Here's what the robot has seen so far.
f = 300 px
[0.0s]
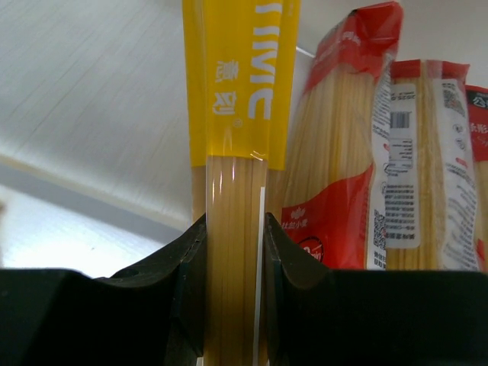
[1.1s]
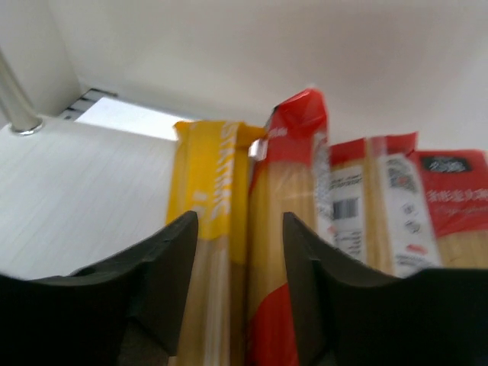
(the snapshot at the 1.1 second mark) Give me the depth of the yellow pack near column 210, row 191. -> About 20.7 cm.
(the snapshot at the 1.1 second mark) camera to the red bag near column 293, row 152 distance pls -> About 24.0 cm.
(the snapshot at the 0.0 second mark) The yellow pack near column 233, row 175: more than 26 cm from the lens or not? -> No.
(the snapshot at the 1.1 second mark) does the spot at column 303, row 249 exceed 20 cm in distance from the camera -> No.
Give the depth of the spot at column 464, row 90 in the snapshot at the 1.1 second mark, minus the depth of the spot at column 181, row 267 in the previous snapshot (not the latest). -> 24.3 cm.
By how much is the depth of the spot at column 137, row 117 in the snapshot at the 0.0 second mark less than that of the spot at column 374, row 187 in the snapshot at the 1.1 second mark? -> 3.1 cm.
